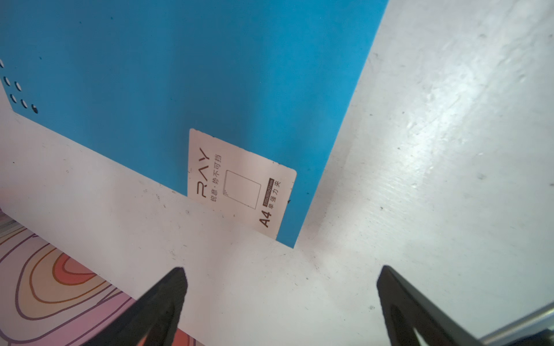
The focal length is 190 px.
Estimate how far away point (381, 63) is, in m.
0.101
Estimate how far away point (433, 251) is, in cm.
13.3
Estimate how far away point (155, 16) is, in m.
0.114
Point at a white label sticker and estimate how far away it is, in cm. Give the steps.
Pixel: (239, 179)
Endpoints: (188, 164), (286, 205)
Apparent span = √((286 − 188)² + (205 − 164)²) = 106 px
True span ≈ 7.9 cm
Depth = focal length × true span / apparent span = 190 × 7.9 / 106 = 14.2 cm
